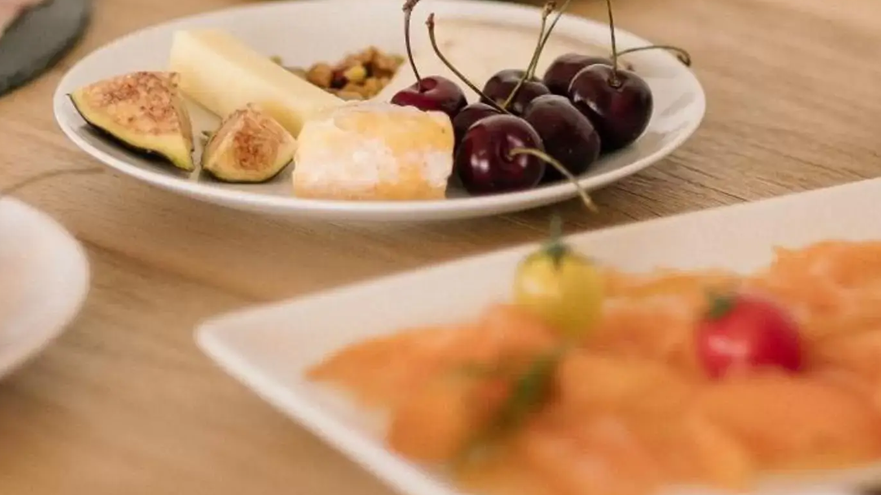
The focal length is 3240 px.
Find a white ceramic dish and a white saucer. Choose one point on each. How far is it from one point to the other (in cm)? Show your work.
White ceramic dish: pixel (748, 233), depth: about 86.1 cm
White saucer: pixel (383, 28), depth: about 100.6 cm
Gap in the image plane: about 11.1 cm
Depth gap = 100.6 - 86.1 = 14.5 cm
Straight-line distance = sqrt(gap in the image plane^2 + depth gap^2) = sqrt(11.1^2 + 14.5^2) = 18.3 cm
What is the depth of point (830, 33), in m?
1.055
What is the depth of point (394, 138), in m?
0.871
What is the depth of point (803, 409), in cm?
75.5
